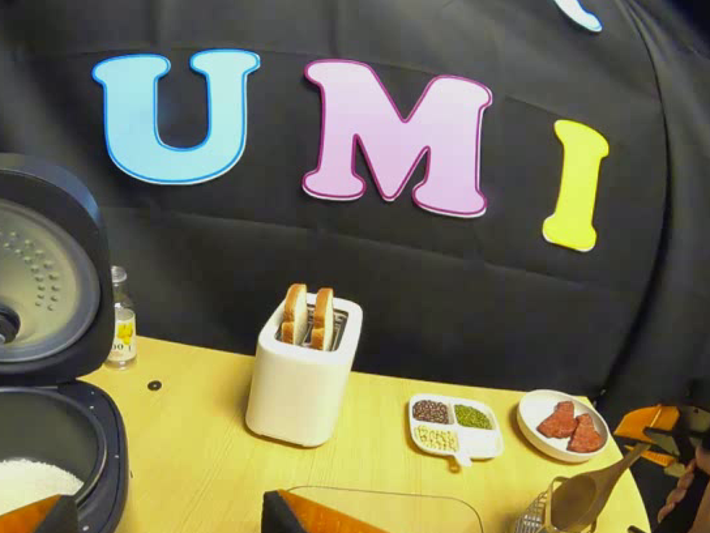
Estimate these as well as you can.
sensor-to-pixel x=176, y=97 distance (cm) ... 68.8
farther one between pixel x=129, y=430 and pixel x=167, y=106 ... pixel x=167, y=106
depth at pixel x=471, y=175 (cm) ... 77.4
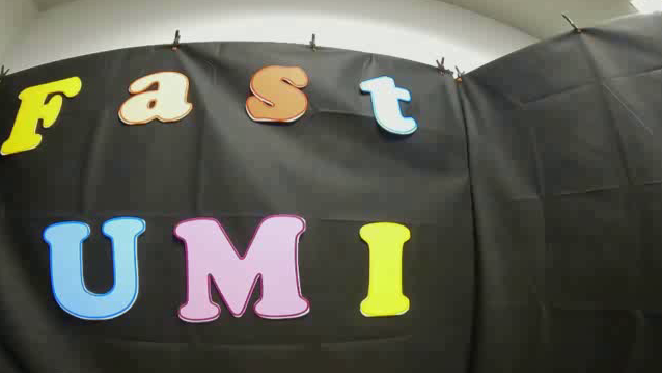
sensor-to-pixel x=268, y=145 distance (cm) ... 98.4
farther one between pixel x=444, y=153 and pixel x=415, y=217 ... pixel x=444, y=153
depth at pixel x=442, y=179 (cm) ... 123.7
